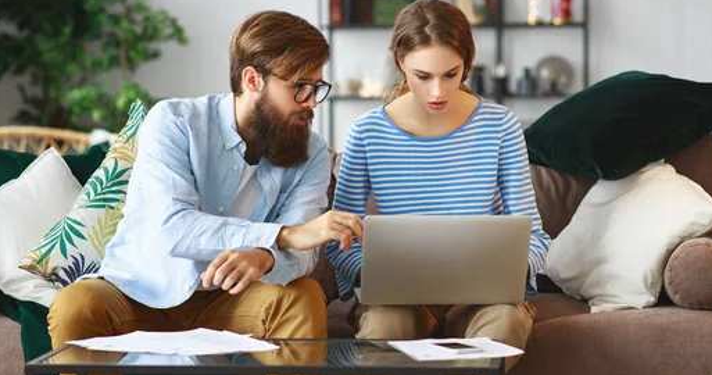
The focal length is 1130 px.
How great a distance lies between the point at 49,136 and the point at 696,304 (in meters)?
3.30

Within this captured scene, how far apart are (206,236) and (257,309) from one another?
7.2 inches

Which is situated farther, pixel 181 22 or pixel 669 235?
pixel 181 22

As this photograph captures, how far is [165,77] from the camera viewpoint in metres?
6.69

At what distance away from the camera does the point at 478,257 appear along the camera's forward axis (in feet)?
7.31

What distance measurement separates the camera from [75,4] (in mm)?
6219

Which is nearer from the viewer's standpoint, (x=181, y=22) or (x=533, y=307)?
(x=533, y=307)

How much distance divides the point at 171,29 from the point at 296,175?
4256 mm

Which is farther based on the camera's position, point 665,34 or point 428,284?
point 665,34

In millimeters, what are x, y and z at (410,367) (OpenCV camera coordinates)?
(86, 285, 1793)

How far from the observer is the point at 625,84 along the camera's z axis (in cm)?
307

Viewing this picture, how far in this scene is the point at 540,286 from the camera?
3076 millimetres

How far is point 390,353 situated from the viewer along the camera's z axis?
1.92 m

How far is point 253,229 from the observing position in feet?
7.57

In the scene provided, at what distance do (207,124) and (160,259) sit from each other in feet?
1.06

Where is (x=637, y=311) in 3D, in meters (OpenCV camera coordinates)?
(0.66, 0.29, 2.66)

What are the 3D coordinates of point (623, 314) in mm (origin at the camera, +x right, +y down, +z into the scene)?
(624, 296, 2641)

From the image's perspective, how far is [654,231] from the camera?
9.10 ft

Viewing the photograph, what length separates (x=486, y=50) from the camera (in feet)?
21.9

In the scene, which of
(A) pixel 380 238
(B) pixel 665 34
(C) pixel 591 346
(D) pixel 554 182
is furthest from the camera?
(B) pixel 665 34

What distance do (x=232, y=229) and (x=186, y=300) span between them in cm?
24

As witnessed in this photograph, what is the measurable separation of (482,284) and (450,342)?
30 cm

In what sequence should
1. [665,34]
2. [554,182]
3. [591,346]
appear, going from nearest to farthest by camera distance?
[591,346] → [554,182] → [665,34]
